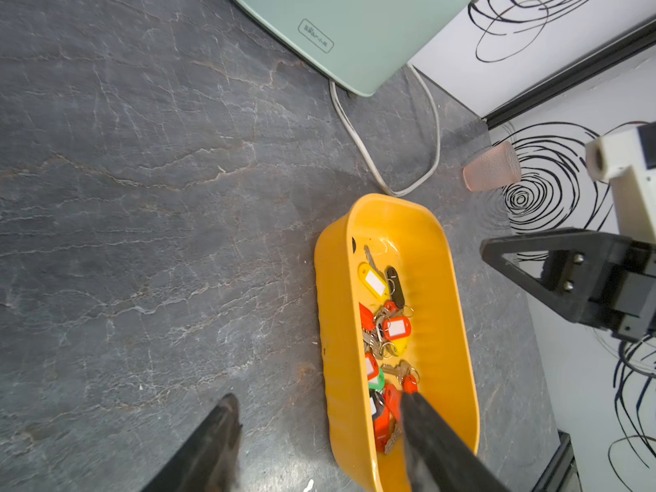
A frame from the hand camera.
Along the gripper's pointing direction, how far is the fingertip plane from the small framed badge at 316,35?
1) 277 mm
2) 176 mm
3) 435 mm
1
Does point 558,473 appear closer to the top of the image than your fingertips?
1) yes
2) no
2
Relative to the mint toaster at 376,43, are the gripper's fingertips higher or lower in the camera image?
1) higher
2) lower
2
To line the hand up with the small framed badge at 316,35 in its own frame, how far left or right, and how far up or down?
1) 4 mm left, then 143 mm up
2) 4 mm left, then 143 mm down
1
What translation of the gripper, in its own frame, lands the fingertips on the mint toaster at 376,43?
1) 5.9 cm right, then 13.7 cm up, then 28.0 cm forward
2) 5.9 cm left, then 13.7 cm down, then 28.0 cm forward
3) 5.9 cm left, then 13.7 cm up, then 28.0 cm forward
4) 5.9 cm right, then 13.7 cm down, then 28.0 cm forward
1
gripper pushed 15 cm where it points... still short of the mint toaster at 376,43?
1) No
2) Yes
2
